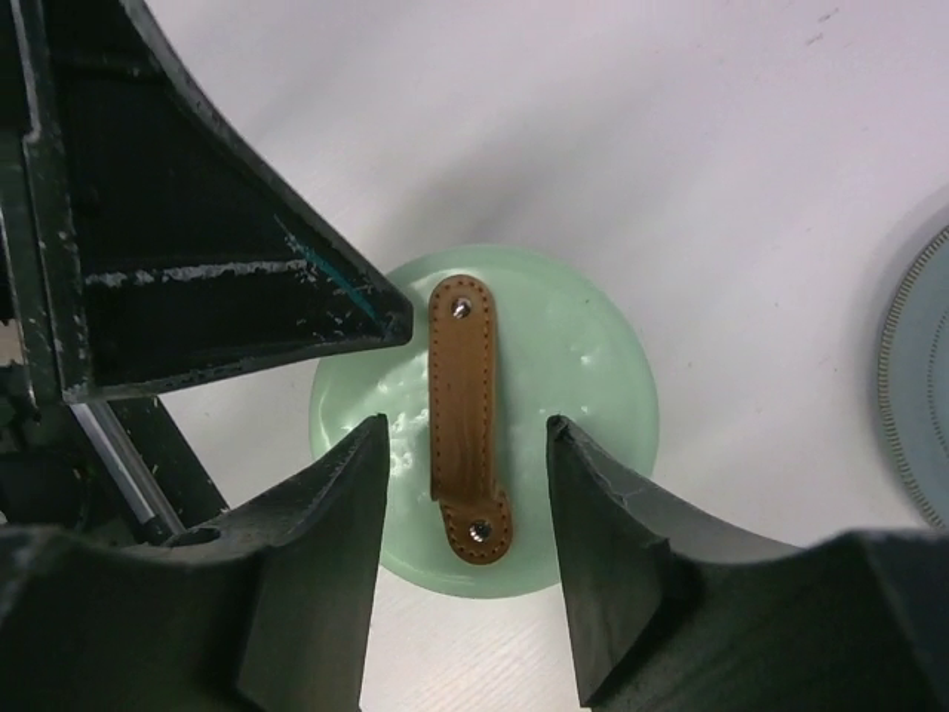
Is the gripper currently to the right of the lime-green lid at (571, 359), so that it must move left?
no
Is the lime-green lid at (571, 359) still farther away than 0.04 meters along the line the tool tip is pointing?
no
